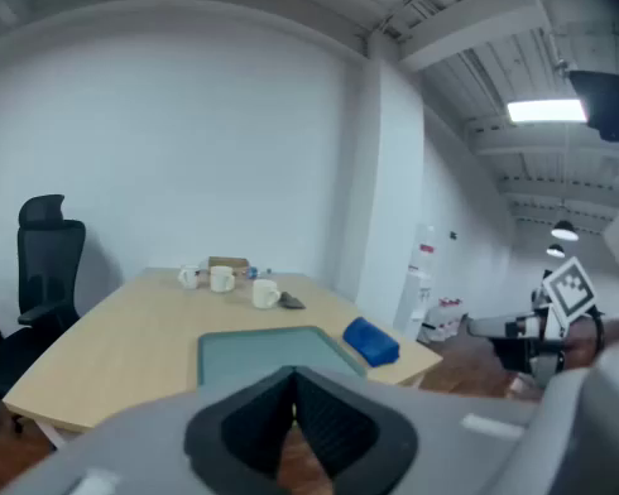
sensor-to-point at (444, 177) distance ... 85.1 inches
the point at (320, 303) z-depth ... 29.8 inches
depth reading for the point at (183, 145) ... 34.9 inches
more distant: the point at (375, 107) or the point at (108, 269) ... the point at (375, 107)
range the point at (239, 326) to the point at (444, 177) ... 109.1 inches
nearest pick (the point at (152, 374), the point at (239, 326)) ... the point at (152, 374)
